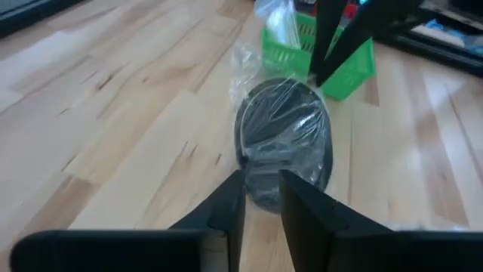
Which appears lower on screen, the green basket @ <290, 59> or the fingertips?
the fingertips

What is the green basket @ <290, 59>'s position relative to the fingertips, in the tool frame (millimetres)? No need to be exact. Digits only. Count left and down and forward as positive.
(-51, -44, 238)

